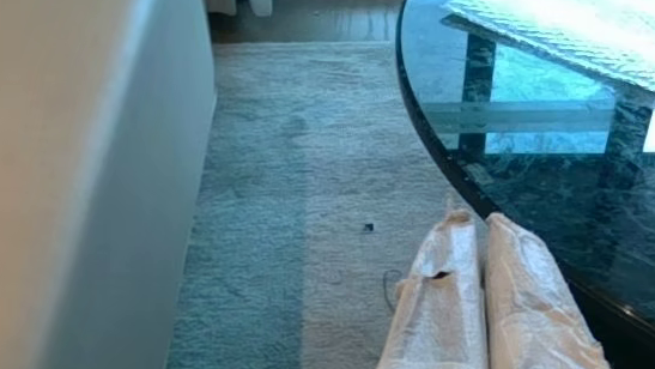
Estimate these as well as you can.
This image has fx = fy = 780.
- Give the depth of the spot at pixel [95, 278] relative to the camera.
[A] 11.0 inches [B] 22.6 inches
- B
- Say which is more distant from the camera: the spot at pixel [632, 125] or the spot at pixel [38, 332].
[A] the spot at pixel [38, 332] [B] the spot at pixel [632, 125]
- B
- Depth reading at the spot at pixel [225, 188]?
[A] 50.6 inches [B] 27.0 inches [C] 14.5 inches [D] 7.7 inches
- A
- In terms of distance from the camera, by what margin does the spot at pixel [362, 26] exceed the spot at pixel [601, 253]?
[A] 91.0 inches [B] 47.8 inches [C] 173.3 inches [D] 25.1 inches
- B
